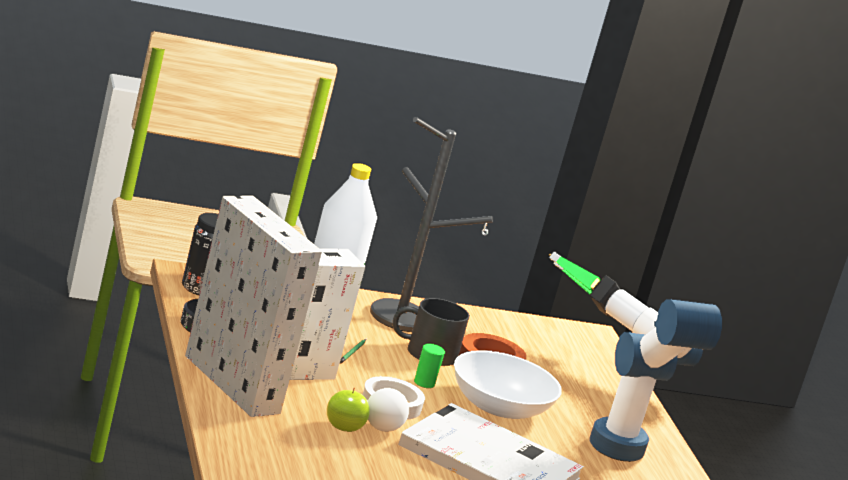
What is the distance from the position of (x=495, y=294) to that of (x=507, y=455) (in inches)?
109.95

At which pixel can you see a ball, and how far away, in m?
(387, 410), 3.272 m

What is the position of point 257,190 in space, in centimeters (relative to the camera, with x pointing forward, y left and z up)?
(636.1, 49.5, 14.7)

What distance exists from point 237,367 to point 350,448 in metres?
0.214

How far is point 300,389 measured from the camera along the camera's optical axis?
11.067ft

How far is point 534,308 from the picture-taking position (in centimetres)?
564.0

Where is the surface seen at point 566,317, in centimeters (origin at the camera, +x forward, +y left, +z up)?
(553.5, -36.8, -20.0)

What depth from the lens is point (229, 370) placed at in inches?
129.19

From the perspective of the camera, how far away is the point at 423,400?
339.3 centimetres

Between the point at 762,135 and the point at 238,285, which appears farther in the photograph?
the point at 762,135

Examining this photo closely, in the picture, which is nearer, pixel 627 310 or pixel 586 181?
pixel 627 310

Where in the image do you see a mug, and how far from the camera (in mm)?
(435, 327), 3564 mm

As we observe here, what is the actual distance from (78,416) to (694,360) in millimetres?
1682

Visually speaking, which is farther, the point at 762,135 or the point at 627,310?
the point at 762,135

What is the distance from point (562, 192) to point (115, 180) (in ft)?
3.817

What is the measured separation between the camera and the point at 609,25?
542.3 centimetres

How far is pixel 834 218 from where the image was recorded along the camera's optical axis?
5641 mm

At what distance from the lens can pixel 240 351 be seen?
3.256 m

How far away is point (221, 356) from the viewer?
3297 millimetres
